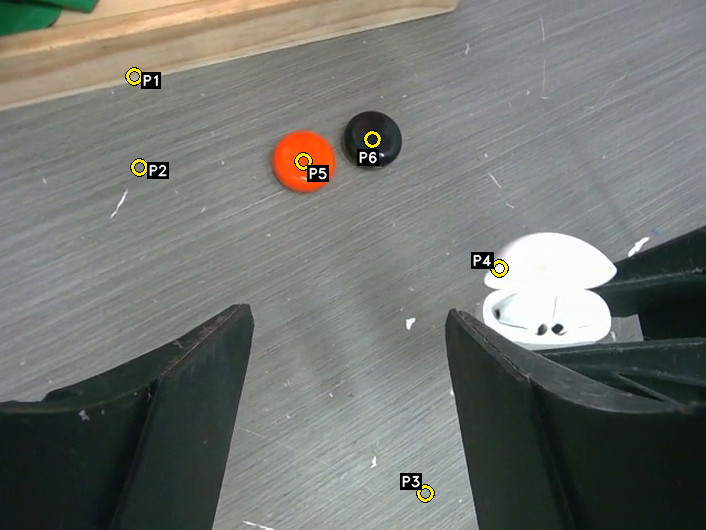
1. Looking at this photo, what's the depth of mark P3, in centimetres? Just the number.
31.5
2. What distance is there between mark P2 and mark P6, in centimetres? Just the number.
18.4
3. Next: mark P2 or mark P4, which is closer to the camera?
mark P4
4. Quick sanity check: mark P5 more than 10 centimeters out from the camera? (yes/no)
Yes
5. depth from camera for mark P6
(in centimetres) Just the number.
35.3
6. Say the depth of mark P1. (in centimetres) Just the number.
34.2
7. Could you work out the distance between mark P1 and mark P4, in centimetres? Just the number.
33.1
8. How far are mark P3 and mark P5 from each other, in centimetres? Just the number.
26.5
